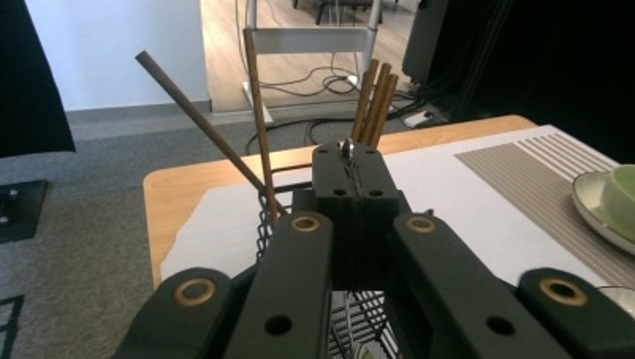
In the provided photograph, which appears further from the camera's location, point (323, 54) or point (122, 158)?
point (323, 54)

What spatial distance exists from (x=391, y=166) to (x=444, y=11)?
155.4cm

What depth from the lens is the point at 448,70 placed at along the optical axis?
1.923 m

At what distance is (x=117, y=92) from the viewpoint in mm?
1610

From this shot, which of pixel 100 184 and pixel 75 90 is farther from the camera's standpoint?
pixel 75 90

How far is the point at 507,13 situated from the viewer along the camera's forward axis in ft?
4.789

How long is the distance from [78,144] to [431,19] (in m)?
1.902

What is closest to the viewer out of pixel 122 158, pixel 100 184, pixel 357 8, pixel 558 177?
pixel 558 177

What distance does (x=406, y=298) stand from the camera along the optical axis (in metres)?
0.077

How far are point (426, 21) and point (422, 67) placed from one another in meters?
0.258

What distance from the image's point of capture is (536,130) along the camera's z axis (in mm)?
689

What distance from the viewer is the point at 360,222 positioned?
0.288 feet

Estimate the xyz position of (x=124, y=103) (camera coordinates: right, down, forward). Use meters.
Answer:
(-0.932, -0.367, 1.652)

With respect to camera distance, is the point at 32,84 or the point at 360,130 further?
the point at 32,84

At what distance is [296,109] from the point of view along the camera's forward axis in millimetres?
1999

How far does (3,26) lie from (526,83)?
197.4 centimetres

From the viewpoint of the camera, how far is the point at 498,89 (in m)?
1.701

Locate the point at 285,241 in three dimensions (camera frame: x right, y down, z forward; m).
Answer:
(-0.007, 0.013, 0.072)

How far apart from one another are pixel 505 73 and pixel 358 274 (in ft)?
6.151

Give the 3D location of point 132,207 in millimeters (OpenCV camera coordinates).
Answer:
(-685, 105, 1270)

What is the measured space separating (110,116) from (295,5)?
276.4 centimetres

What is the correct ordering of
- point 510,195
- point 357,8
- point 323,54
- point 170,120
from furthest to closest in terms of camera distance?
1. point 357,8
2. point 323,54
3. point 170,120
4. point 510,195

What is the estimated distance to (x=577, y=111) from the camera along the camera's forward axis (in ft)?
4.480
